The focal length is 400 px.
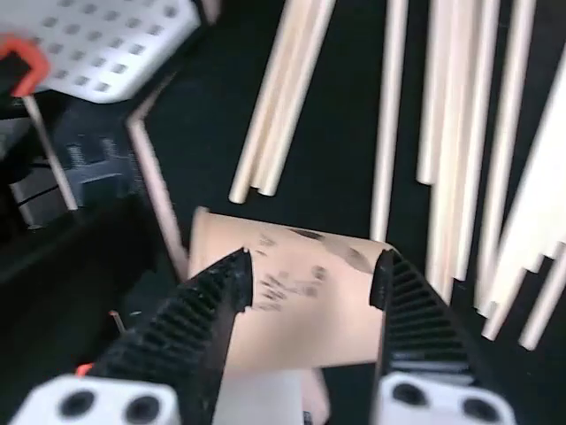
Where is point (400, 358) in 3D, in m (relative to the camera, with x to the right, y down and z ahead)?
(0.023, 0.032, 0.087)

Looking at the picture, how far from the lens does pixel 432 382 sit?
77 millimetres

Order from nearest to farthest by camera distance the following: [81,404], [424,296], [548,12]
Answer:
[81,404]
[424,296]
[548,12]

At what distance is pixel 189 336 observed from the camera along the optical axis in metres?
0.095

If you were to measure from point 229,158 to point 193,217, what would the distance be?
0.037 metres

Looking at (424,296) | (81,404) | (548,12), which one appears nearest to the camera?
(81,404)

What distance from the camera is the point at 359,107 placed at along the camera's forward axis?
0.623 ft

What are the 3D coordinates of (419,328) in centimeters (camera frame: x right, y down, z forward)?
(3.0, 2.8, 9.6)

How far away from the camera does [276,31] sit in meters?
0.180

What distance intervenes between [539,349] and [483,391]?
187 millimetres

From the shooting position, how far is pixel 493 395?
0.075 meters

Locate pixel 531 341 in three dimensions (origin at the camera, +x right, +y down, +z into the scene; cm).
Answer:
(13.4, 7.2, 22.4)

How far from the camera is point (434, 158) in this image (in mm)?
195

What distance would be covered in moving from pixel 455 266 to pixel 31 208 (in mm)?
221

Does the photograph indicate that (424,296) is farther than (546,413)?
No

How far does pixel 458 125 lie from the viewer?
0.191 metres

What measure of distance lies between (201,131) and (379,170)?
0.090 metres

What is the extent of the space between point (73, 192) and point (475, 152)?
19.8 cm

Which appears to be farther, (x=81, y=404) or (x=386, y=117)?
(x=386, y=117)

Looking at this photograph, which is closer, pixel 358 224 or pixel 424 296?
pixel 424 296

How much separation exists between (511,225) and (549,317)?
61 millimetres

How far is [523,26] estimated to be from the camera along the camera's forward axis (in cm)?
17.9

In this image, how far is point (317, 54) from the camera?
183mm
